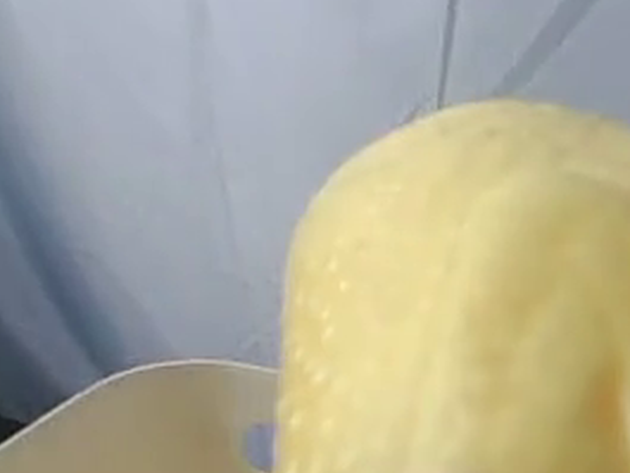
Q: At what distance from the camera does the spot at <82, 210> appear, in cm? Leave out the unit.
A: 83.3
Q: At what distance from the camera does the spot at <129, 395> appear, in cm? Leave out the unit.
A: 51.3
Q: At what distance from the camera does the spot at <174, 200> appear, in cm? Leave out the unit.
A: 77.7
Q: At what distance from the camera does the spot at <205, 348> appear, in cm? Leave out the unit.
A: 80.4
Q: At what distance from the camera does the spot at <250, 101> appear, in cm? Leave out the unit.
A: 72.2
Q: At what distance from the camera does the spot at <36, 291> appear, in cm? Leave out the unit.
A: 97.7
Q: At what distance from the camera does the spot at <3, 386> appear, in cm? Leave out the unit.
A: 107.0
